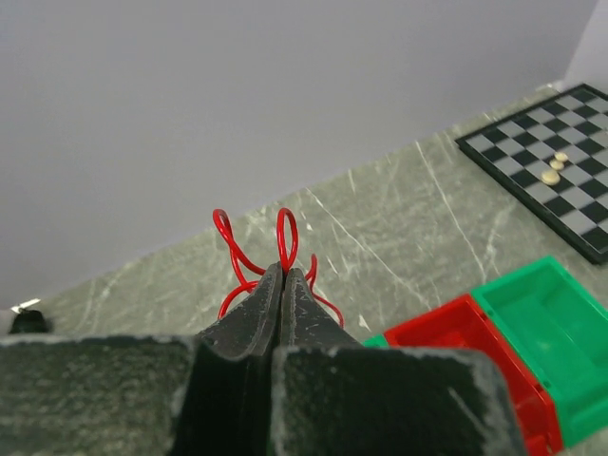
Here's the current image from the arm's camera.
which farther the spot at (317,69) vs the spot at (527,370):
The spot at (317,69)
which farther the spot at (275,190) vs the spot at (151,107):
The spot at (275,190)
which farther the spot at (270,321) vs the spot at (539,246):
The spot at (539,246)
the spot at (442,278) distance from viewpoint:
22.0 inches
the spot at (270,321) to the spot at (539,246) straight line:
23.8 inches
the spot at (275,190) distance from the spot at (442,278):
12.9 inches
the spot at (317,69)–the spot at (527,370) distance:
18.5 inches
